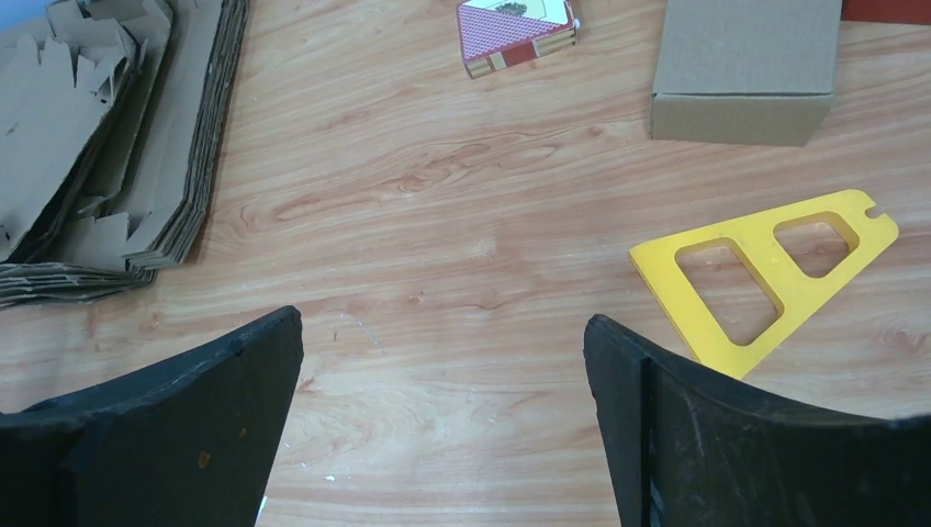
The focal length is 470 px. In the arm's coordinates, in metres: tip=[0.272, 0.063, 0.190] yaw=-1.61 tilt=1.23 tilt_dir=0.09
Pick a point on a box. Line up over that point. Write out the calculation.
Box: at (748, 49)
Going straight down, the gripper lands at: (547, 371)
Error right in the image: about 0.137 m
Error up in the image: about 0.171 m
Image right, in the arm's axes = (cos(yaw), sin(yaw)) = (cos(-1.61), sin(-1.61)) = (-0.039, -0.999)
Image up, in the arm's axes = (-sin(yaw), cos(yaw)) = (0.999, -0.039)
Move = error right * image right + error up * image up = 0.137 * (-0.039, -0.999) + 0.171 * (0.999, -0.039) = (0.165, -0.144) m
Goal = tip + move = (0.272, 0.063) + (0.165, -0.144) = (0.437, -0.081) m
Distance to move = sqrt(0.165^2 + (-0.144)^2) = 0.219 m
Lined up before the move (within 0.02 m)? 0.219 >= 0.02, so no
